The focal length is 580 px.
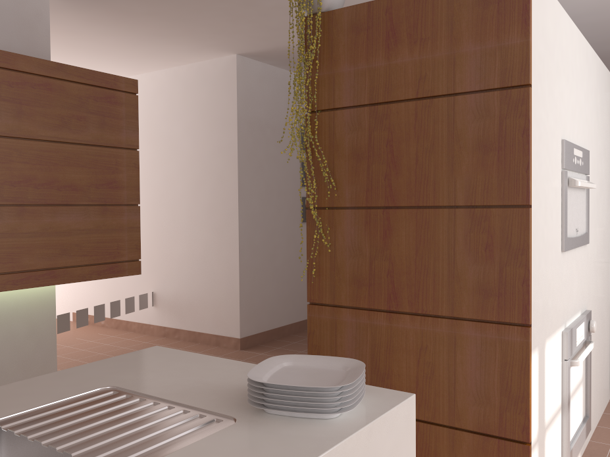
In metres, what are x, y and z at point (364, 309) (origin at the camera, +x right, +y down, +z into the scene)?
(0.24, 0.32, 2.33)

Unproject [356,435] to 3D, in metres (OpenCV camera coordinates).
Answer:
(0.09, 0.37, 1.05)

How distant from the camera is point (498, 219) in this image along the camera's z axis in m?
2.01

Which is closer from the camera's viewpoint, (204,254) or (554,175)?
(554,175)

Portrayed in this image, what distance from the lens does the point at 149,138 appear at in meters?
5.51

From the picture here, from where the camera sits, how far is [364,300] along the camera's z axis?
91.0 inches

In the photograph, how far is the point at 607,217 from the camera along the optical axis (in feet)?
11.4

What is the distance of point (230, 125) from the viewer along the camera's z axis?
494 centimetres

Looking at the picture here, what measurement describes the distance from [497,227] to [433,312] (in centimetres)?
39

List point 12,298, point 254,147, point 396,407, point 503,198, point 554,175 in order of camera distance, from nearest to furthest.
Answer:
point 396,407
point 503,198
point 554,175
point 12,298
point 254,147

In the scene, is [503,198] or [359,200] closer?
[503,198]

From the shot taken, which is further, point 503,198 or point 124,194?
point 124,194

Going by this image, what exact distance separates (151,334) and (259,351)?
4.20ft

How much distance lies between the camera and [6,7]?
10.7ft

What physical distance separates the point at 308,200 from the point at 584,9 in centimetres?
274

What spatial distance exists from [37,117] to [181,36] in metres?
1.65

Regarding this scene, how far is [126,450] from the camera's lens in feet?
3.23

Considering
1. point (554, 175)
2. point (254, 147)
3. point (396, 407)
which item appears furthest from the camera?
point (254, 147)

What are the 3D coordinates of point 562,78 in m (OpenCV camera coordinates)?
(1.04, -0.60, 2.36)

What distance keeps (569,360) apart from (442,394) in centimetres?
65

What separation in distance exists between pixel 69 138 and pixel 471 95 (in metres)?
2.19

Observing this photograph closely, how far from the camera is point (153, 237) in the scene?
552 cm

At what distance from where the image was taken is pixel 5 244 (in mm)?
2896
